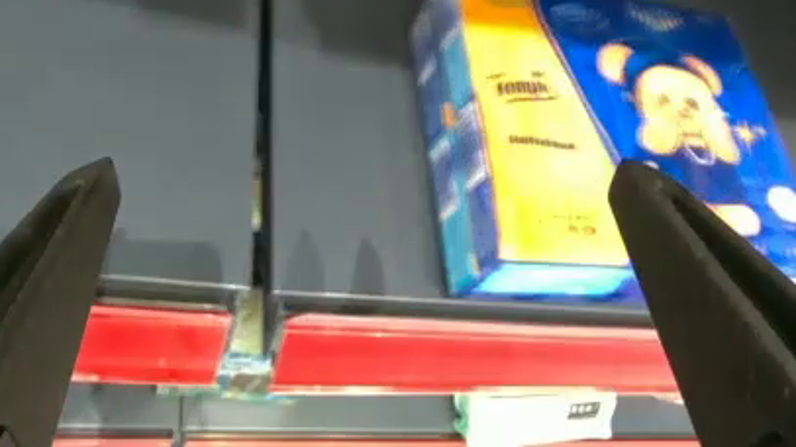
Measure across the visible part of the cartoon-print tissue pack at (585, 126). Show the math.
Actual span ≈ 16.8 cm
Edge pixels: (423, 136), (770, 116)
Apparent span = √((770 - 423)² + (136 - 116)²) = 348 px
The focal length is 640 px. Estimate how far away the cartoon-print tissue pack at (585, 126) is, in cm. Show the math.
Depth = focal length × actual span / apparent span = 640 × 16.8 / 348 = 30.9 cm
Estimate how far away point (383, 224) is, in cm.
28.8
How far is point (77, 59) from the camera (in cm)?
27.5
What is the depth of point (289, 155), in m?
0.287
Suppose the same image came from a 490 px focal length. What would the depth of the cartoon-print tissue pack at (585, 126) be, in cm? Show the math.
Depth = focal length × actual span / apparent span = 490 × 16.8 / 348 = 23.7 cm
